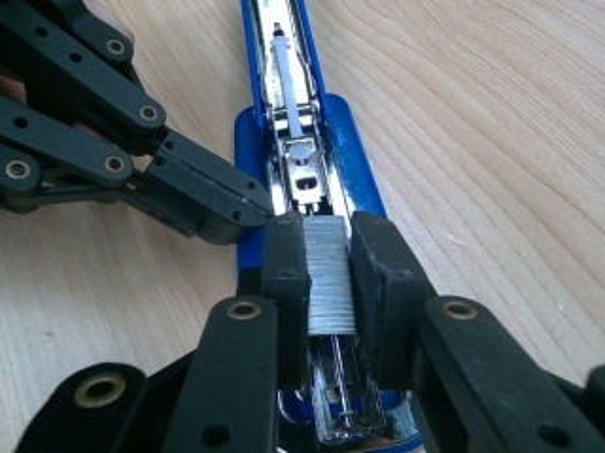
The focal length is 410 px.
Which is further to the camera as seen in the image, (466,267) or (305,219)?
(466,267)

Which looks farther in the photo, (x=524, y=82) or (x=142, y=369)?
(x=524, y=82)

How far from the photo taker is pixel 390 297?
0.07 m

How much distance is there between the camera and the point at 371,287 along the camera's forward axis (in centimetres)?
7.8

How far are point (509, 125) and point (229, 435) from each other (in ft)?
0.56

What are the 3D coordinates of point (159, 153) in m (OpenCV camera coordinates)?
(-0.041, -0.021, 0.116)

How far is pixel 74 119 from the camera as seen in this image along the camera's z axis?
0.12 meters

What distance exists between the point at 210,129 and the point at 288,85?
0.05 meters

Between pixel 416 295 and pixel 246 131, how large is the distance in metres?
0.11

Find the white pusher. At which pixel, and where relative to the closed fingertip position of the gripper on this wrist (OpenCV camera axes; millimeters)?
(292, 80), offset (-10, -59, 36)

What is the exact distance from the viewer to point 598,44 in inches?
7.40

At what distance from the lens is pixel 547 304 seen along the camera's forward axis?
140 mm

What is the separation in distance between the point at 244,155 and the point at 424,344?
0.11 m

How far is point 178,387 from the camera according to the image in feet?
0.21

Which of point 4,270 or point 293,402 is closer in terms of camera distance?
point 293,402

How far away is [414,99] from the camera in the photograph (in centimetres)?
18.1

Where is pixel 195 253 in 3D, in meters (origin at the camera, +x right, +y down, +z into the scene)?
(-0.041, 0.010, 0.156)

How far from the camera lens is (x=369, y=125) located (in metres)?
0.18
